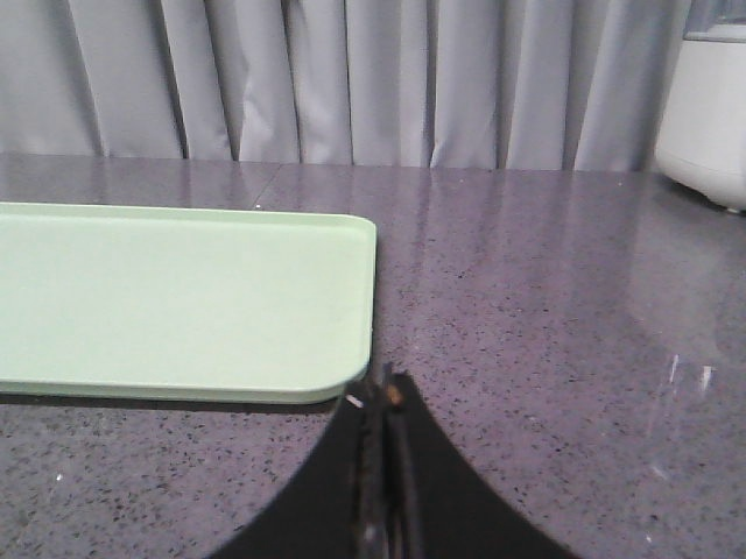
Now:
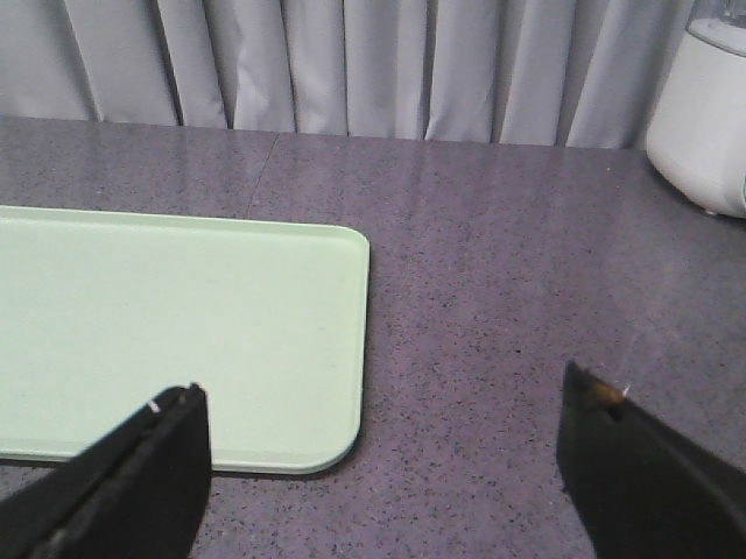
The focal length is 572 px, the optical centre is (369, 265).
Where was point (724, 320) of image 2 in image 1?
out of view
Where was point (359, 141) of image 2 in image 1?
[364, 169]
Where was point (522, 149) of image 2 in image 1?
[529, 173]
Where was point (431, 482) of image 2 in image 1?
[457, 415]
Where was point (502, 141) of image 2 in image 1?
[509, 167]
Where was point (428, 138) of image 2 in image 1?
[433, 165]
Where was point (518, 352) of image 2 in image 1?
[545, 311]
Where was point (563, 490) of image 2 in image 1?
[617, 423]
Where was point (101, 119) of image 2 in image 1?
[107, 154]
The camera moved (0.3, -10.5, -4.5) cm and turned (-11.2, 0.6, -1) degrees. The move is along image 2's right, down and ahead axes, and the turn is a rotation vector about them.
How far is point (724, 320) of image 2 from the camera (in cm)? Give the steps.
Match in image 1: out of view, so can't triangulate
Estimated depth ≈ 46.2 cm
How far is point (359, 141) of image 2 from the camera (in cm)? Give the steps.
Match in image 1: (364, 169)
Lens distortion: small
Without the rotation = (364, 169) rotated by (11.2, -0.6, 1) degrees = (360, 48)
Disparity in y = 48 − 141 = -93 px
Pixels from centre = 48 − 265 = -217 px
Depth = (focal length × move down − pixels from centre × move ahead) ÷ disparity = (572 × (-10.5) − (-217) × (-4.5)) ÷ (-93) = (-6006 − 976.5) ÷ (-93) = -6982.5 ÷ (-93) = 75.1 cm
